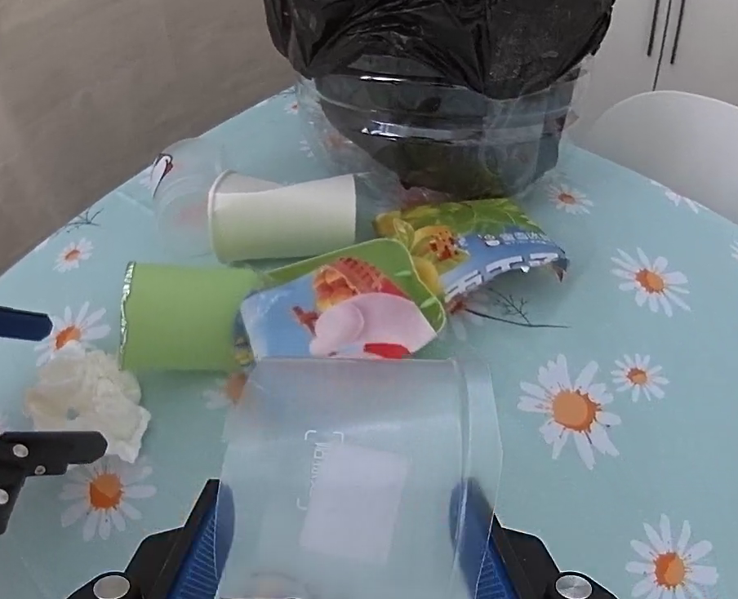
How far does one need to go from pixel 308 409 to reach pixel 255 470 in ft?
0.07

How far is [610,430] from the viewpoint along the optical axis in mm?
244

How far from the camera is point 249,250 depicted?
12.46 inches

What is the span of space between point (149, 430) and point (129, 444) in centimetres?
2.3

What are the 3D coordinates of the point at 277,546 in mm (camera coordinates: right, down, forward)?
(-20, 54, 99)

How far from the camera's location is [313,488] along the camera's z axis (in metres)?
0.10

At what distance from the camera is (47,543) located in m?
0.21

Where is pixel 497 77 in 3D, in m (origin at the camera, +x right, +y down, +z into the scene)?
(0.076, -0.131, 0.267)

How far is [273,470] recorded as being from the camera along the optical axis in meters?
0.11

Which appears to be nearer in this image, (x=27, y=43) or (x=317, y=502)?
(x=317, y=502)

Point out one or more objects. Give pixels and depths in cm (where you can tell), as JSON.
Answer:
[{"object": "bin", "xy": [442, 68], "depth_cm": 25.5}, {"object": "round table", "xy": [622, 558], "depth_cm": 19.5}, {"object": "tissue", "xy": [88, 397], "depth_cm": 23.0}, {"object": "clear plastic cup", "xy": [359, 459]}]

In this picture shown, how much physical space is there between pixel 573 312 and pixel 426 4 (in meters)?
0.20

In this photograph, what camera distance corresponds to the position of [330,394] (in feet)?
0.40

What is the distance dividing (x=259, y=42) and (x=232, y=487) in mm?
805

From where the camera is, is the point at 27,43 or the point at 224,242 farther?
the point at 27,43

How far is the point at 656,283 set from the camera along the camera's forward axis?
12.62 inches

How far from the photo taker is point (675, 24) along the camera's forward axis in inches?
36.53

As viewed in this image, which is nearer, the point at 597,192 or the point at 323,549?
the point at 323,549
